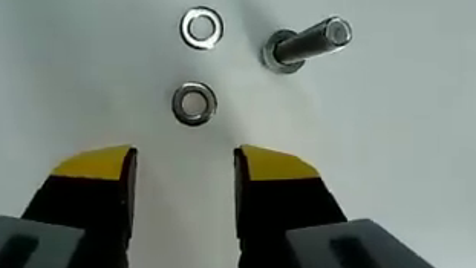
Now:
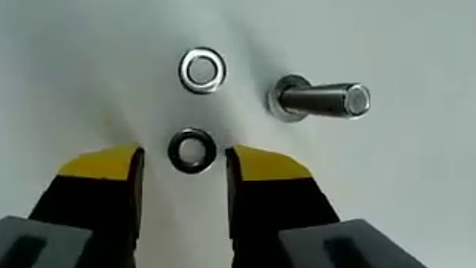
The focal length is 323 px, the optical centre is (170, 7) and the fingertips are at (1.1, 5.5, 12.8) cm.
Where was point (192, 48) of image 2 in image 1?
[191, 7]
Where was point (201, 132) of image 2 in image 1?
[202, 86]
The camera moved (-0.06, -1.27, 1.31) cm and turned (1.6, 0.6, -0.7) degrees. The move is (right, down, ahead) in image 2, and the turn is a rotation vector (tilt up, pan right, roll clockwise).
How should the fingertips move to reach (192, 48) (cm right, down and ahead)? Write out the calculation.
In image 1: (191, 7)
Lens distortion: small
Without the rotation = (191, 7) rotated by (-1.6, -0.6, 0.7) degrees = (188, 16)
Disparity in y = 16 − 48 = -32 px
Pixels from centre = 16 − 7 = 9 px
Depth = (focal length × move down − pixels from centre × move ahead) ÷ disparity = (323 × (-1.27) − 9 × 1.31) ÷ (-32) = (-410.21 − 11.79) ÷ (-32) = -422 ÷ (-32) = 13.2 cm
Right of the camera = (x − centre x) × depth ÷ focal length = (192 − 170) × 13.2 ÷ 323 = 0.9 cm
Down from the camera = (y − centre y) × depth ÷ focal length = (48 − 7) × 13.2 ÷ 323 = 1.7 cm
Offset = (right, down, depth) − fingertips = (0.9, 1.7, 13.2) − (1.1, 5.5, 12.8) = (-0.2, -3.8, 0.4) cm
Between the fingers? no
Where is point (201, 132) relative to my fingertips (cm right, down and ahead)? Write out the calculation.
In image 1: (202, 86)
Lens distortion: too large to triangulate
Depth ≈ 12.6 cm
Right of the camera ≈ 1.3 cm
Down from the camera ≈ 5.2 cm
Offset = (right, down, depth) − fingertips = (1.3, 5.2, 12.6) − (1.1, 5.5, 12.8) = (0.2, -0.3, -0.2) cm
Between the fingers? yes
